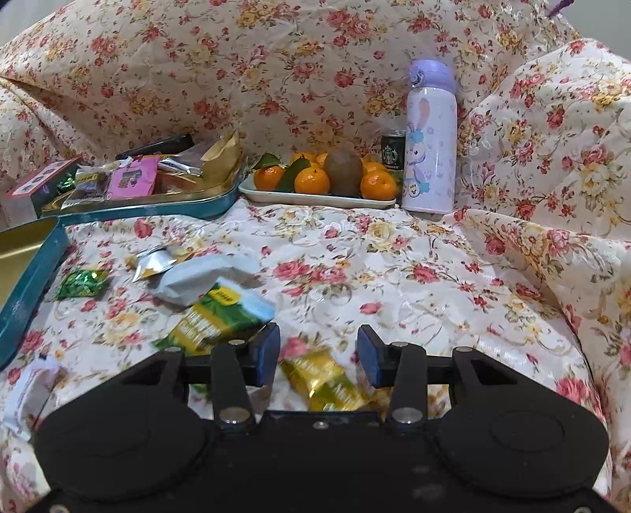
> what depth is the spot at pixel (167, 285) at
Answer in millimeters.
175 millimeters.
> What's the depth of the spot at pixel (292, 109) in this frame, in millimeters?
384 millimeters.
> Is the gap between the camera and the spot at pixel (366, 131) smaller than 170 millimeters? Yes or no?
No.
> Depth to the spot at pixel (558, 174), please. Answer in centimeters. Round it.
19 centimeters.
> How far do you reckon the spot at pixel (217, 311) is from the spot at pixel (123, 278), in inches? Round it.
5 inches.
